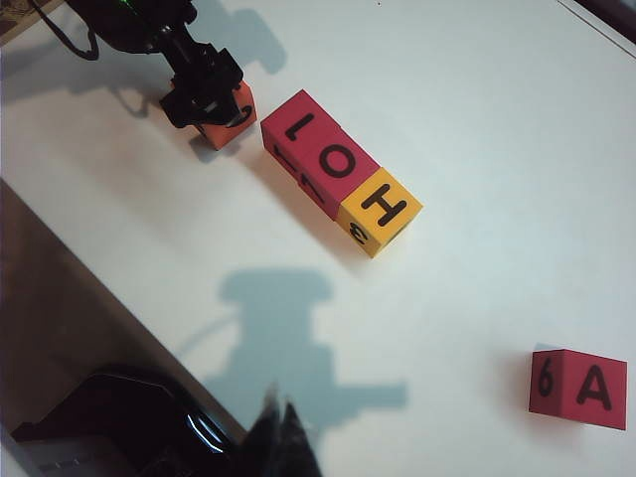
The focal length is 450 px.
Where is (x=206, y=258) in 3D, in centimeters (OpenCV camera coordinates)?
(-10.5, 2.0, 40.5)

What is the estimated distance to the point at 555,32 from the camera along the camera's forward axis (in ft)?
1.623

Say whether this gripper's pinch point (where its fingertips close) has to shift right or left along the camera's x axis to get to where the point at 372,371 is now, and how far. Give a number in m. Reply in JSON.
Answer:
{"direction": "right", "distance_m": 0.050}

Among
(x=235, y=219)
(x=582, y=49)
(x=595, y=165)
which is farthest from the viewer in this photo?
(x=582, y=49)

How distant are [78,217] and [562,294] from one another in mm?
445

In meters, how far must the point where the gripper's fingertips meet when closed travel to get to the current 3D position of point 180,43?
0.277

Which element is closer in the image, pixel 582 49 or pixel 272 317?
pixel 272 317

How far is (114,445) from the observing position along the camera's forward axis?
91.3cm

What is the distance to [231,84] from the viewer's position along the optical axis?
30.7cm

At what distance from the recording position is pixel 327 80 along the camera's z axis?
1.519 ft

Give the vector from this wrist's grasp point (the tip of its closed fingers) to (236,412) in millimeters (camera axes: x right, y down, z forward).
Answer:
(-63, 107, 275)

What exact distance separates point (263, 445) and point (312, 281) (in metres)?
0.325

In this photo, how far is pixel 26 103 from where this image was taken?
437mm

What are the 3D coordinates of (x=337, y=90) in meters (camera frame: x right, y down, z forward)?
(0.014, -0.149, 0.460)

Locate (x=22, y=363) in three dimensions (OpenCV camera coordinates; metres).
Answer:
(-0.720, 0.302, 1.083)

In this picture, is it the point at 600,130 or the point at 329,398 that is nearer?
the point at 329,398

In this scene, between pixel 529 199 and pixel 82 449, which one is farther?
pixel 82 449

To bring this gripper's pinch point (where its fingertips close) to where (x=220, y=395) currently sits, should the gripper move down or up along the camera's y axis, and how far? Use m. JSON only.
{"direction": "down", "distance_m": 0.093}

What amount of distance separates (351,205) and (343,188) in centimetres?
1.5

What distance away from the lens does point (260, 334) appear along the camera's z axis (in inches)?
15.34

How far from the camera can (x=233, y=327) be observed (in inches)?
15.35

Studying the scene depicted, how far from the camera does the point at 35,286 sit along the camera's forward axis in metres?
1.127

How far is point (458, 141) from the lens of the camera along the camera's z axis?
0.451 meters

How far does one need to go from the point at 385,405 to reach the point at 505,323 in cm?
13.0

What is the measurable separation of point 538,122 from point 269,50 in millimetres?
285

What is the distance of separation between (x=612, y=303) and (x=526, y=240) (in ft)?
0.307

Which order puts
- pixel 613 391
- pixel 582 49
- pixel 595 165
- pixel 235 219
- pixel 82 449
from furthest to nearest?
pixel 82 449
pixel 582 49
pixel 595 165
pixel 235 219
pixel 613 391
